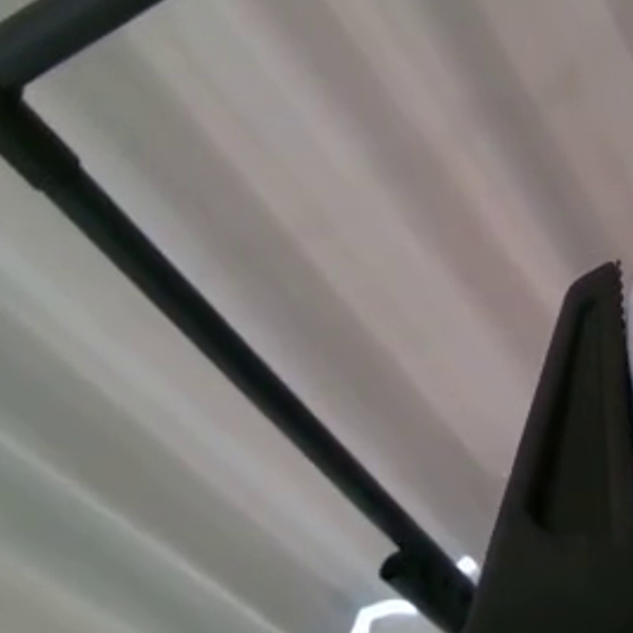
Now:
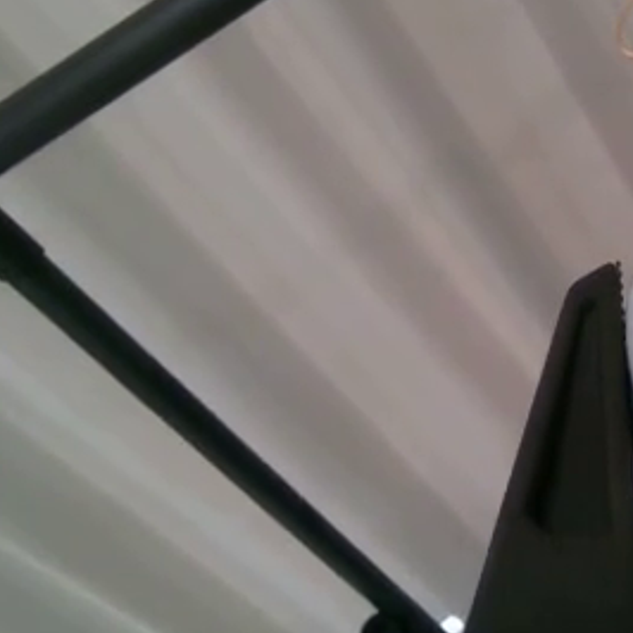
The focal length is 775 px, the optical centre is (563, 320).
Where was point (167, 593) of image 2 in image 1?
[185, 513]
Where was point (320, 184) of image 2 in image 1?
[356, 113]
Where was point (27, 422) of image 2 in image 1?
[53, 336]
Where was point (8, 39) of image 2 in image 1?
out of view
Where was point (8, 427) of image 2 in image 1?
[34, 340]
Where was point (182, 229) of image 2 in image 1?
[214, 151]
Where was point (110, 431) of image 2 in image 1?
[135, 351]
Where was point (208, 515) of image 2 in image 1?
[228, 440]
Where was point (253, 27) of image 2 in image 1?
out of view
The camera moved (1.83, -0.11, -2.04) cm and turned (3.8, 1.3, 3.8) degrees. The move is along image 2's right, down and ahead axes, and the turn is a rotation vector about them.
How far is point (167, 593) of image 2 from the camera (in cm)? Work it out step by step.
Same point in image 1: (185, 513)
Lens distortion: small
With the camera's turn undone = (185, 513) rotated by (-3.8, -1.3, -3.8) degrees = (171, 597)
Shift in x = 171 - 167 = 4 px, too small to triangulate
Depth by eye ≈ 123.2 cm
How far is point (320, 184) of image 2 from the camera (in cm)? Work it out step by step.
Same point in image 1: (356, 113)
Lens distortion: small
With the camera's turn undone = (356, 113) rotated by (-3.8, -1.3, -3.8) degrees = (329, 181)
Shift in x = 329 - 320 = 9 px, too small to triangulate
Depth by eye ≈ 101.1 cm
